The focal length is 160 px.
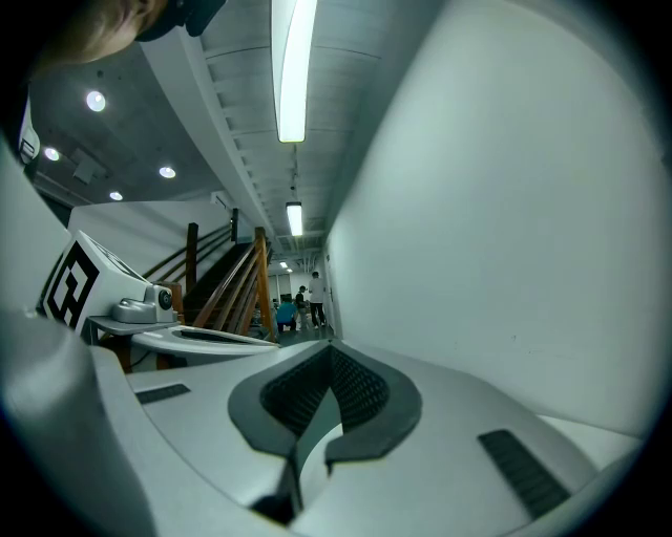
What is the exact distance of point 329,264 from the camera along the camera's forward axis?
303.3 centimetres

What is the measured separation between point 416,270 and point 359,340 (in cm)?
131.4

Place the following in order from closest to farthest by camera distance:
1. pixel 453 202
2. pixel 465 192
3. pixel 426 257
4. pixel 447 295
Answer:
pixel 465 192, pixel 453 202, pixel 447 295, pixel 426 257

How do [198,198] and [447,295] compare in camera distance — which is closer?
[447,295]

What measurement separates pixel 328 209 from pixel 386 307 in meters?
2.025

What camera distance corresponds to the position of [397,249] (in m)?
0.888

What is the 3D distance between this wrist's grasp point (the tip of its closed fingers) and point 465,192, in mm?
629

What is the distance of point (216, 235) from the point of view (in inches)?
122.67

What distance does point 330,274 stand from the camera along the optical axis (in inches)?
120.47

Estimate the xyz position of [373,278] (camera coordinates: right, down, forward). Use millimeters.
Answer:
(299, 104, 1249)

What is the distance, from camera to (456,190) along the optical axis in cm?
46.0

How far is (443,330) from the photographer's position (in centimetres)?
58.5

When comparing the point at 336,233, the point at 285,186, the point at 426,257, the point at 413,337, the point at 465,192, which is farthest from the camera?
the point at 336,233

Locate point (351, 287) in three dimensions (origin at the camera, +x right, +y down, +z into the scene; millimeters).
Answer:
(183, 267, 1875)

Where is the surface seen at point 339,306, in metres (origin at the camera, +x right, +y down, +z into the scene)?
(0.063, 0.687, 2.593)

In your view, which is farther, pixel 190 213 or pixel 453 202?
pixel 190 213

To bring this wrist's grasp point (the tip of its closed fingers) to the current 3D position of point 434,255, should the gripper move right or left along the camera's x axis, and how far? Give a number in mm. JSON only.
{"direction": "right", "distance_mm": 430}

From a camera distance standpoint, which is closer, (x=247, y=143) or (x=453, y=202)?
(x=453, y=202)

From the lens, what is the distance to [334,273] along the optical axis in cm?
270.6

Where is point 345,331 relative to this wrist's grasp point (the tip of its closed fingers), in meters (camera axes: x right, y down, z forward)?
(0.164, 0.980, 2.253)

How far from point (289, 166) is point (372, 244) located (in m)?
1.258

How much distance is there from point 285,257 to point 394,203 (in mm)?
3446

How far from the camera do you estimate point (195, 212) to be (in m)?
2.445

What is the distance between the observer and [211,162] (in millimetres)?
992

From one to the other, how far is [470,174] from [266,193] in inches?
85.48

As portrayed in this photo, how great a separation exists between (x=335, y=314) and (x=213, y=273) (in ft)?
8.191

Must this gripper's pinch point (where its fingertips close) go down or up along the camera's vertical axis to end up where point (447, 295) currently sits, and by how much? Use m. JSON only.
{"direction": "down", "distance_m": 0.068}
